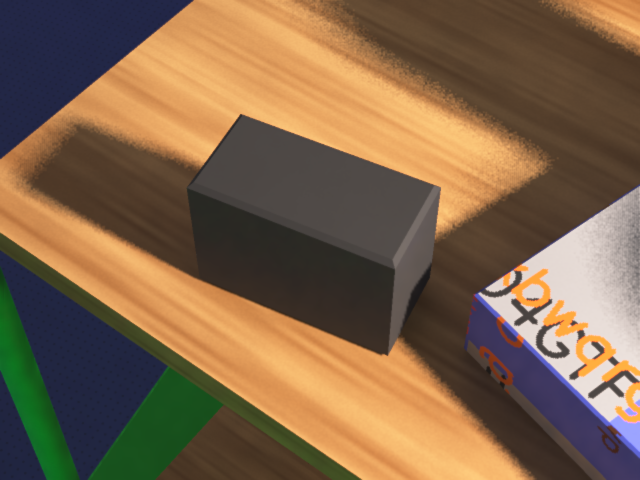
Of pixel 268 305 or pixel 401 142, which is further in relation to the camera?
pixel 401 142

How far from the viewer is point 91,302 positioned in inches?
13.30

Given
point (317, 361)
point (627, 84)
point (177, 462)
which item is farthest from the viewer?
point (177, 462)

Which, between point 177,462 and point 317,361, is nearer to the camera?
point 317,361

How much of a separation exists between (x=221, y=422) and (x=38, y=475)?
3.262 ft

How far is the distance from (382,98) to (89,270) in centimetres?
11.0

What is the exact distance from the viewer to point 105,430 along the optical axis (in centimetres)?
156.8

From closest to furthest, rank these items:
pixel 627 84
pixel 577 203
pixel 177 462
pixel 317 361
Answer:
pixel 317 361
pixel 577 203
pixel 627 84
pixel 177 462

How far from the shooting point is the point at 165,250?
0.34 metres

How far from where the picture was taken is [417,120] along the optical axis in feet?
1.23

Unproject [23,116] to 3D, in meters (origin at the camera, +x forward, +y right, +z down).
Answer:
(1.915, -0.484, -0.201)

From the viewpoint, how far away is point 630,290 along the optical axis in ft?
0.99

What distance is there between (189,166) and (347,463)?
0.11 meters

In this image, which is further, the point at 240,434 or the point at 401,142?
the point at 240,434

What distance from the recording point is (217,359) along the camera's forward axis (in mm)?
320

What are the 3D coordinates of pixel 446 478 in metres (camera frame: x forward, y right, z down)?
(0.299, 0.032, 0.061)

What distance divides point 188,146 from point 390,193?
3.60 inches

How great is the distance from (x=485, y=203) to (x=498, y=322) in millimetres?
65

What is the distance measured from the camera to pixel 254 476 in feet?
1.94

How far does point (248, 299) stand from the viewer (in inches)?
13.08

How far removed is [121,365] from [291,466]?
42.07 inches

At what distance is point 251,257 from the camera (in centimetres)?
31.4

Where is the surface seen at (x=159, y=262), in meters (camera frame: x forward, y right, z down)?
(0.340, -0.047, 0.007)
